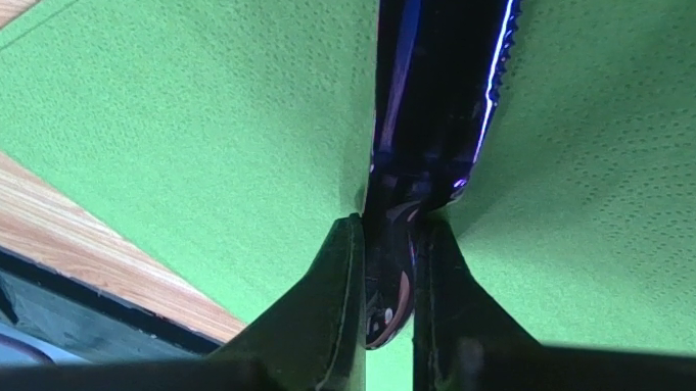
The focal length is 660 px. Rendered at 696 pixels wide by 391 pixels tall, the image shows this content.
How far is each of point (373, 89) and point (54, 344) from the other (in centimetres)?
39.4

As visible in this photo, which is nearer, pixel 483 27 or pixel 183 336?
pixel 483 27

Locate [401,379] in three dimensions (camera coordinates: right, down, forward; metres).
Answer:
(0.021, 0.069, 0.253)

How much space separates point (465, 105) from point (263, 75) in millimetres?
42

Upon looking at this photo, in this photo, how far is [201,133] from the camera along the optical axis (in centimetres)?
15.3

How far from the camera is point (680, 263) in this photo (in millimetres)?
125

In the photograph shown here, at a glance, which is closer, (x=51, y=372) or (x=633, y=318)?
(x=51, y=372)

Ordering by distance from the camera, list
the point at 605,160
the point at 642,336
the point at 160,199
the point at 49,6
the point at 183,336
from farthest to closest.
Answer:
the point at 183,336 > the point at 160,199 > the point at 642,336 > the point at 49,6 > the point at 605,160

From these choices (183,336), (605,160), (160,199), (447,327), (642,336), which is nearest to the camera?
(447,327)

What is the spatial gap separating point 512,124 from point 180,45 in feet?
0.215

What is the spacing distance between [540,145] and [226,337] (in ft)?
0.710

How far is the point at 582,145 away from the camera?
0.355ft

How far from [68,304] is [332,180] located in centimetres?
25.5

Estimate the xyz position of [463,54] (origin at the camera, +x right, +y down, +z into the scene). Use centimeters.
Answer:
(1.7, -2.1, 9.7)

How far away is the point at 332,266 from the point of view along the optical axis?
4.57 inches

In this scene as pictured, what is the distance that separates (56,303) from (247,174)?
242mm

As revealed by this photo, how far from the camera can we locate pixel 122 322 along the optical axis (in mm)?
345

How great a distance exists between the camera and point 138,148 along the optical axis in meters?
0.173

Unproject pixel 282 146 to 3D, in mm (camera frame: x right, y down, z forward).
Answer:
(-14, -11, 145)

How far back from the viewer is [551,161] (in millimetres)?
114

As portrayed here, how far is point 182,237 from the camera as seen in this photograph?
0.699ft

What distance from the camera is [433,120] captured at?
11.0 centimetres

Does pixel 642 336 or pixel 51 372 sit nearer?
pixel 51 372
